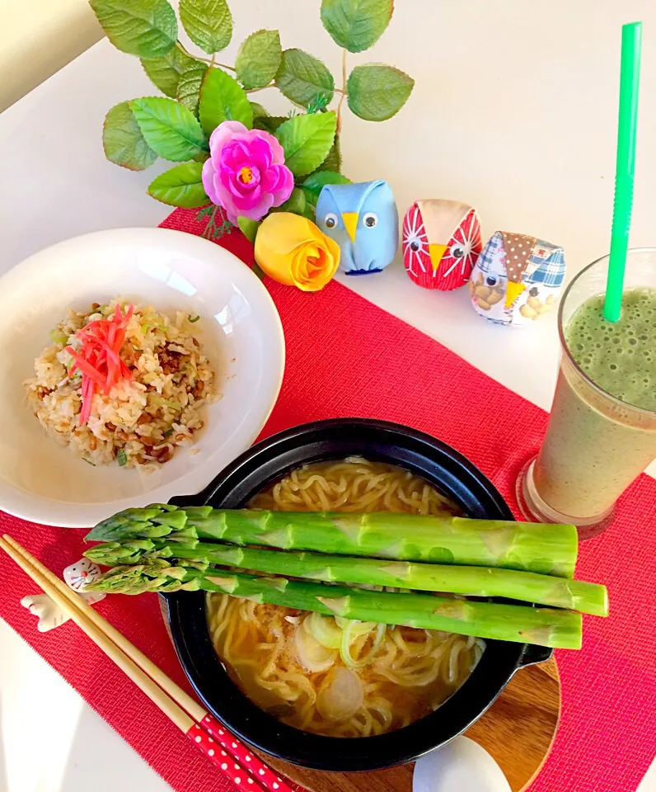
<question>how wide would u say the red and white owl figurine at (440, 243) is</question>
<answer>4.6 cm</answer>
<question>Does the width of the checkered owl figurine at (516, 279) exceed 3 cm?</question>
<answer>yes</answer>
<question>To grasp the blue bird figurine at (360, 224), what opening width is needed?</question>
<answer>5.6 cm</answer>
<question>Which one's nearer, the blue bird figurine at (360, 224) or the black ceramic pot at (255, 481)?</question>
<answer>the black ceramic pot</answer>
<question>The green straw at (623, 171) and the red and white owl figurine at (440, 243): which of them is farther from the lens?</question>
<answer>the red and white owl figurine</answer>
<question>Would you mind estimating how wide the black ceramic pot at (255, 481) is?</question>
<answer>17.9 cm</answer>
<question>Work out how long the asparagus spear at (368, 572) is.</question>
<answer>23.8 cm</answer>
